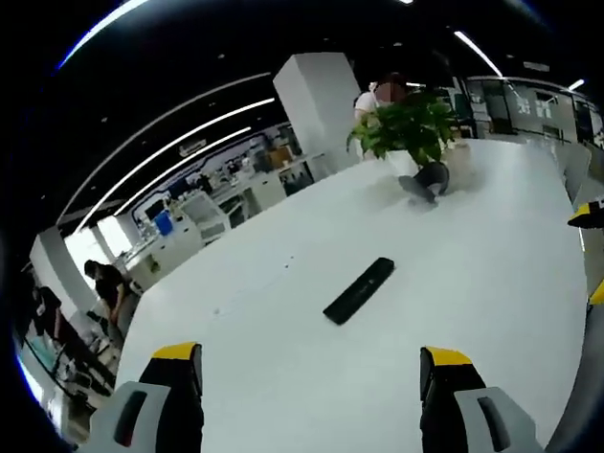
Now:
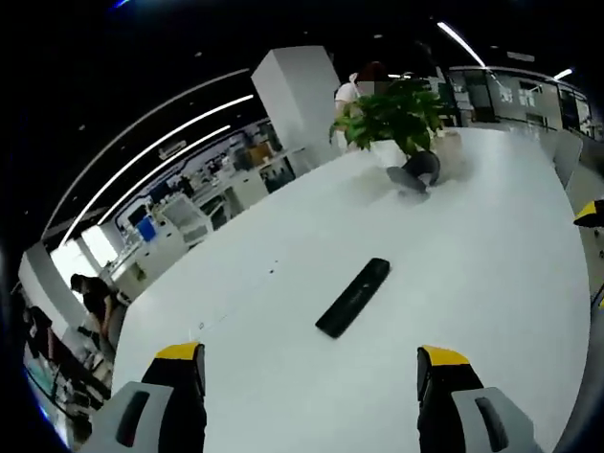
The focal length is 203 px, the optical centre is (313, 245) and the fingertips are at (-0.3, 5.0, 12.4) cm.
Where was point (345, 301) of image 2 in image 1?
[352, 293]
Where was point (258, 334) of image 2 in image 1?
[269, 322]
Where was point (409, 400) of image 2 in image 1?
[412, 399]
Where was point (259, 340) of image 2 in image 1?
[269, 327]
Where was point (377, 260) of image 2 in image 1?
[383, 259]
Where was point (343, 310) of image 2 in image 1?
[349, 301]
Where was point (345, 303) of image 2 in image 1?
[351, 294]
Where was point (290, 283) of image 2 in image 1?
[301, 279]
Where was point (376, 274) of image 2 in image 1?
[381, 271]
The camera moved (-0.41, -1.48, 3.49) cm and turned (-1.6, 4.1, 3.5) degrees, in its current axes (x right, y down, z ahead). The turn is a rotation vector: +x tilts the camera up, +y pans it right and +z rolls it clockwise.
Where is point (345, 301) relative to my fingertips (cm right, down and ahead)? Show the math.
Same point in image 1: (352, 293)
Lens distortion: too large to triangulate
Depth ≈ 28.7 cm
Right of the camera ≈ 4.6 cm
Down from the camera ≈ 8.2 cm
Offset = (right, down, depth) - fingertips = (4.6, 8.2, 28.7) - (-0.3, 5.0, 12.4) = (4.9, 3.2, 16.3) cm
Would closing now pinch that exact spot? no
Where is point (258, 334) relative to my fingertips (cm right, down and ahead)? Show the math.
Same point in image 1: (269, 322)
Lens distortion: too large to triangulate
Depth ≈ 30.7 cm
Right of the camera ≈ -9.2 cm
Down from the camera ≈ 14.9 cm
Offset = (right, down, depth) - fingertips = (-9.2, 14.9, 30.7) - (-0.3, 5.0, 12.4) = (-8.9, 9.9, 18.3) cm
Would closing now pinch that exact spot? no
